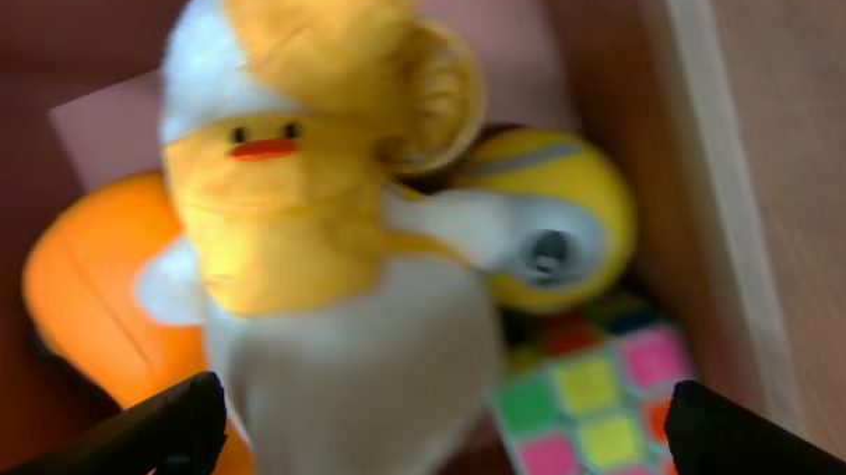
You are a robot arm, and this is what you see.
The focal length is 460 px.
Q1. Which way, and how far, should the hand shift sideways to be centered on the round yellow toy at x=574, y=206?
A1. Right by 3.5cm.

Q2. From the wrist camera view, how far is the orange toy at x=97, y=291 from the fingertips?
A2. 10.0cm.

Q3. Figure out the distance from the fingertips to the colour cube at x=601, y=401.
A3. 5.6cm.

